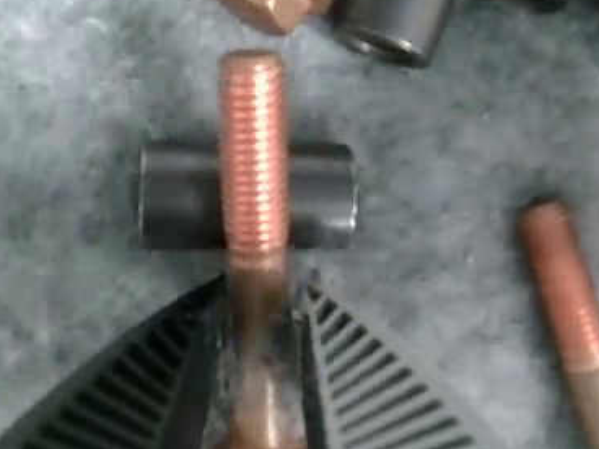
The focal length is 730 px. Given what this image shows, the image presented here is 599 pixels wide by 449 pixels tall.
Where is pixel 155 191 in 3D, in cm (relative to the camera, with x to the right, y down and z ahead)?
(-2.5, -0.6, 12.4)

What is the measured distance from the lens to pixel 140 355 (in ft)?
0.362

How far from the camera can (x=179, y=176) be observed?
0.411ft

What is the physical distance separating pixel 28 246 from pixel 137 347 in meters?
0.035

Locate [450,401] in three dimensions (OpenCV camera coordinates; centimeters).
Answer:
(2.0, 2.3, 9.9)

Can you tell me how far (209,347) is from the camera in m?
0.119

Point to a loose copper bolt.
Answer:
(585,368)

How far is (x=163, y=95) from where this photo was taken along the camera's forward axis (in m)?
0.132

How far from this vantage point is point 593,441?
0.481ft

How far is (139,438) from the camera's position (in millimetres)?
96

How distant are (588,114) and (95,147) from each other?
96mm

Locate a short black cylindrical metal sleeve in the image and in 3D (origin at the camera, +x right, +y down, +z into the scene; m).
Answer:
[176, 196], at (-0.021, -0.005, 0.125)

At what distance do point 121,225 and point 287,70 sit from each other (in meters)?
0.042

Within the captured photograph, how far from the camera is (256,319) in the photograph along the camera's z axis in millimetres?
120

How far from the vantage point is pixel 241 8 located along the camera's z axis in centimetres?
12.8

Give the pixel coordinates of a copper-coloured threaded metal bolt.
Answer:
[253,132]

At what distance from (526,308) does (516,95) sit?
0.042 metres

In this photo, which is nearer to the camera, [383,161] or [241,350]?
[241,350]

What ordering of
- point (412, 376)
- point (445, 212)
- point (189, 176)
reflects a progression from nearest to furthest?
point (412, 376) < point (189, 176) < point (445, 212)

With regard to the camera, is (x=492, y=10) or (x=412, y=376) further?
(x=492, y=10)
